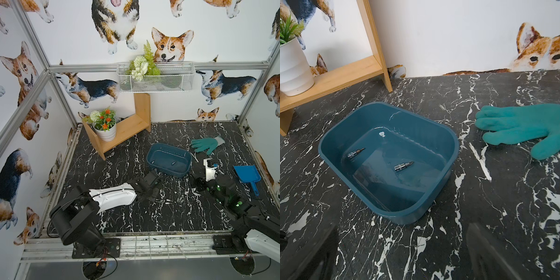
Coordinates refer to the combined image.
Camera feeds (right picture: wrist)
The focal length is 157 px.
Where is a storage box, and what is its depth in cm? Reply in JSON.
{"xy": [404, 215], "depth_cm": 18.2}
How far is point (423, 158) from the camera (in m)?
0.304
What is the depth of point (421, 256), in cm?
20.6
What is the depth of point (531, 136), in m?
0.277
